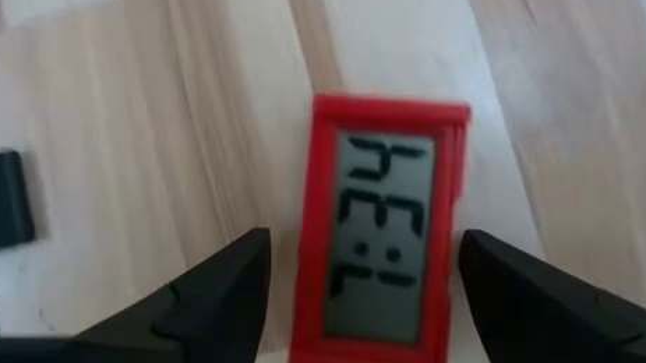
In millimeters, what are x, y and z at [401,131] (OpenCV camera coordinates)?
(17, -11, 100)

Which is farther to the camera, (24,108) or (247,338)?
(24,108)

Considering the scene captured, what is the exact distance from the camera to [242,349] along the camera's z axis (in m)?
0.082

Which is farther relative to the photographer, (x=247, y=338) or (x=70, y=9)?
(x=70, y=9)

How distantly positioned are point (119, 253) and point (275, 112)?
5.1 cm

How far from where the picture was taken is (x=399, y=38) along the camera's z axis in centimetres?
10.4

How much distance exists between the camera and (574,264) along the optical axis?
0.100 m

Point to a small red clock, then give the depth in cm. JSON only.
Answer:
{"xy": [382, 239], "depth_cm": 10.0}

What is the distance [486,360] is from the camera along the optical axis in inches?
4.01

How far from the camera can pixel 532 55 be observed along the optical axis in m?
0.101

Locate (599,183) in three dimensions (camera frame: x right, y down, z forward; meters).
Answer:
(0.062, 0.000, 0.100)

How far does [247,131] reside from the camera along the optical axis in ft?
0.351

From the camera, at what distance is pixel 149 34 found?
0.358ft

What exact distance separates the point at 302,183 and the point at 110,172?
0.047 m

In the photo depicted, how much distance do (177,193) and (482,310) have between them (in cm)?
7.3

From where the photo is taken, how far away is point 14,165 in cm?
11.0
